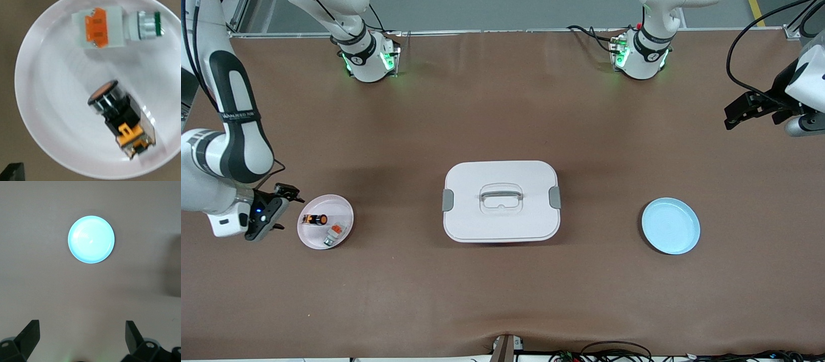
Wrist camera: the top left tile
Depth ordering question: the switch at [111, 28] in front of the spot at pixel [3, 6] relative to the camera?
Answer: Yep.
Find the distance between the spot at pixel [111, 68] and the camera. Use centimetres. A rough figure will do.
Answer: 29 cm.
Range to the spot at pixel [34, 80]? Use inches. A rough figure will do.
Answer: Approximately 12 in.
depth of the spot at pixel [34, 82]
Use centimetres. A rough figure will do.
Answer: I'd say 30 cm.
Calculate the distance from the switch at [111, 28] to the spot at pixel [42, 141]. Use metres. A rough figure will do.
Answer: 0.13 m or so.
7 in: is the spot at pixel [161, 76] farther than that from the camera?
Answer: Yep.
